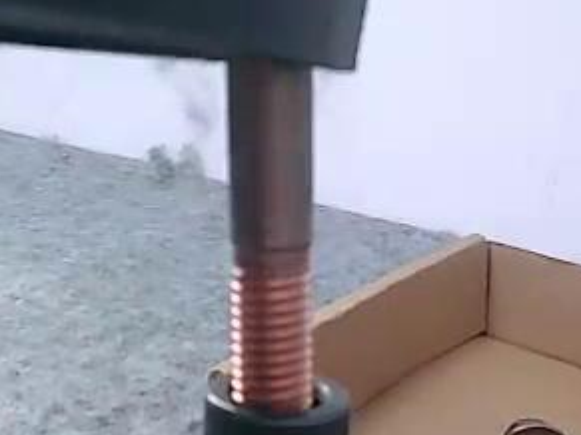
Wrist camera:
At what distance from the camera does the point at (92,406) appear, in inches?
11.5 in.
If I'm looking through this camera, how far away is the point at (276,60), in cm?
9.4 cm.
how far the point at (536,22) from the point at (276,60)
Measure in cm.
34.7 cm.
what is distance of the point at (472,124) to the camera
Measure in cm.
44.2 cm.
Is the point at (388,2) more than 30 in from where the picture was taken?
Nope.
